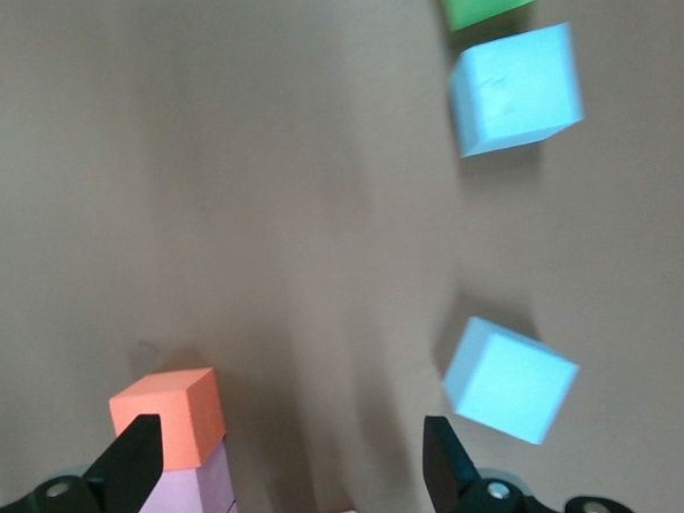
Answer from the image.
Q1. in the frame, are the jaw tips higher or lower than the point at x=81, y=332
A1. Lower.

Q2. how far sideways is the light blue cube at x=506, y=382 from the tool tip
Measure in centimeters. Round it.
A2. 14 cm to the right.

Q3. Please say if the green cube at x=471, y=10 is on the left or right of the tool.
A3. Right.

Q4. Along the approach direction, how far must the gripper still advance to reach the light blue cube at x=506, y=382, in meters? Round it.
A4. 0.13 m.

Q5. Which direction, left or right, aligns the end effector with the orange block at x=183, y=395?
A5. Left.

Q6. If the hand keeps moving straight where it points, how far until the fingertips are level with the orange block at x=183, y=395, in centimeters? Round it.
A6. 16 cm.

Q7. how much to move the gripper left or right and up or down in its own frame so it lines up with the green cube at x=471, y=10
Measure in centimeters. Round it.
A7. 12 cm to the right / 23 cm up.

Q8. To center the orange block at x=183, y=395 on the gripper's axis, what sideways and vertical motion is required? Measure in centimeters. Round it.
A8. 9 cm to the left / 4 cm down.

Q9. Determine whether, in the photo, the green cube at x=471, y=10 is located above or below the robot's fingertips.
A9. Above.

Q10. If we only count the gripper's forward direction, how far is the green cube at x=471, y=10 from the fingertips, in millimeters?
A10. 165 mm.

